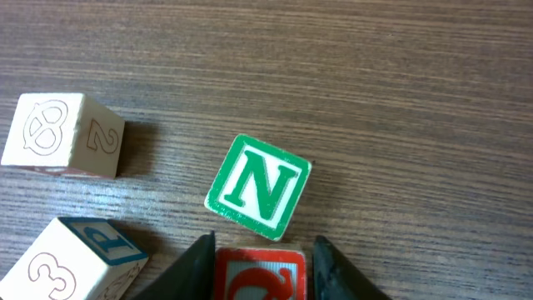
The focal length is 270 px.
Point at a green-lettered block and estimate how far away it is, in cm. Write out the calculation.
Pixel: (256, 190)
Endpoints: (221, 166), (296, 203)
Size in the image = sqrt((296 - 221)**2 + (203 - 166)**2) = 84 px
Actual size ~ 3.0 cm
Depth = focal length * actual size / size in the image = 270 * 3.0 / 84 = 9.6 cm
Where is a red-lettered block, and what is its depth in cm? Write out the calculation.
Pixel: (260, 274)
Endpoints: (216, 273), (306, 273)
Size in the image = 306 - 216 = 90 px
Actual size ~ 2.8 cm
Depth = focal length * actual size / size in the image = 270 * 2.8 / 90 = 8.4 cm
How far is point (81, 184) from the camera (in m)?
0.13
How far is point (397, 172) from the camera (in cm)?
12.3
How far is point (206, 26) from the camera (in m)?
0.15
